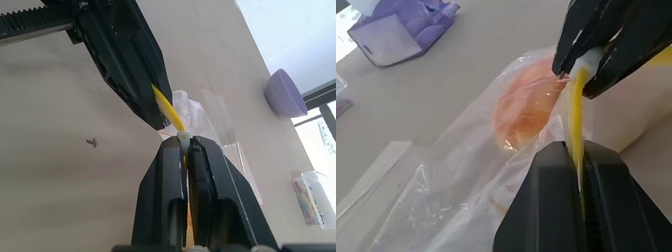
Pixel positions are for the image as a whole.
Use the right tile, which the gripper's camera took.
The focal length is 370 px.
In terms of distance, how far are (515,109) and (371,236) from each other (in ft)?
0.382

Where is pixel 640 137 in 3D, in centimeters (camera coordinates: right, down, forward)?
(6.8, 0.6, 17.9)

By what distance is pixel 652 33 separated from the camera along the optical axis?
0.092 m

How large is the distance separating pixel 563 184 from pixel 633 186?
0.045 feet

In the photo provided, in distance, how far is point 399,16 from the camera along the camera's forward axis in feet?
1.440

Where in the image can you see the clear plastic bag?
(460, 207)

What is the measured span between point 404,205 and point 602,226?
191mm

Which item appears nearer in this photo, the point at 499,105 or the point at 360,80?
the point at 499,105

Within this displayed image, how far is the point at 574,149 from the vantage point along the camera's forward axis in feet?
0.288

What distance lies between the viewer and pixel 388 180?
0.887 ft

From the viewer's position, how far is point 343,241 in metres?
0.239

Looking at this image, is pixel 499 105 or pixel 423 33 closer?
pixel 499 105

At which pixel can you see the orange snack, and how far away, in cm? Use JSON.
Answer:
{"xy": [527, 100], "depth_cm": 19.9}

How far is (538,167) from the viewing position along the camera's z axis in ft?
0.259

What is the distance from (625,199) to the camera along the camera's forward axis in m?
0.068

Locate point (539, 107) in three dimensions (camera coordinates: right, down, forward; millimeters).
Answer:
(19, -9, 193)

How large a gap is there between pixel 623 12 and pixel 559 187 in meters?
0.057

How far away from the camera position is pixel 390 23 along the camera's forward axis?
446 mm
